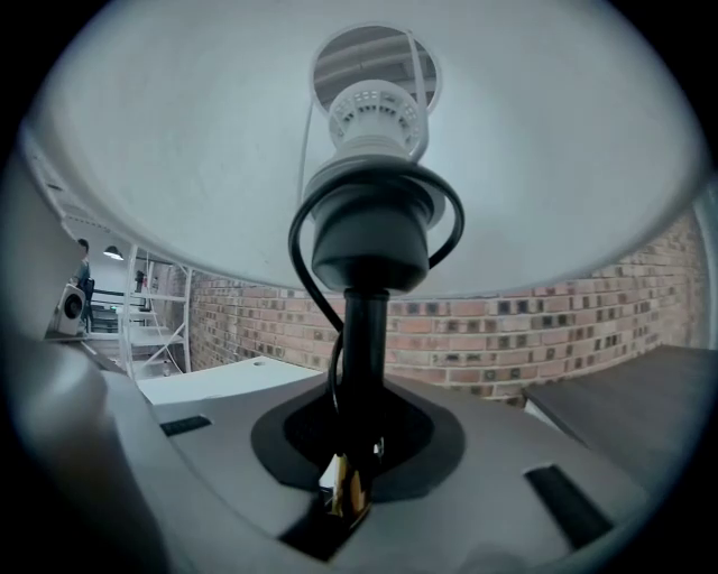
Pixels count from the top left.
Query: Estimate the camera's range to the stem located at (365, 326). (Unit: millimeters) Digits only.
Result: 80
Query: Estimate the camera's range to the spot at pixel (512, 324). (Unit: millimeters) Digits only.
Result: 461
Query: Estimate the camera's range to the spot at pixel (222, 295). (Unit: millimeters) Digits only.
Result: 1004
Query: Estimate the camera's range to the spot at pixel (293, 339). (Unit: millimeters) Digits only.
Result: 745
Query: Estimate the camera's range to the spot at pixel (453, 302). (Unit: millimeters) Digits only.
Result: 543
